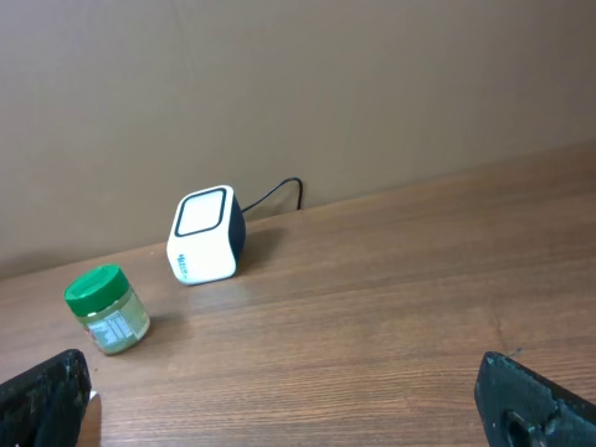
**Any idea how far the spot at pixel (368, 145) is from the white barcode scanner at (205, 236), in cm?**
They're about 27.1 centimetres apart.

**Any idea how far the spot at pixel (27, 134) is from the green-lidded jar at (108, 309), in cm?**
They're about 40.9 centimetres apart.

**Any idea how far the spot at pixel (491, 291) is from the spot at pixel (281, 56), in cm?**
They're about 39.5 centimetres apart.

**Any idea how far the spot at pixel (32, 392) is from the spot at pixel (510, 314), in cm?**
They're about 34.7 centimetres apart.

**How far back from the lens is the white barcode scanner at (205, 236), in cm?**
51.0 centimetres.

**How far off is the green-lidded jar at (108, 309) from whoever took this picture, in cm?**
The green-lidded jar at (108, 309) sits about 42.5 centimetres away.

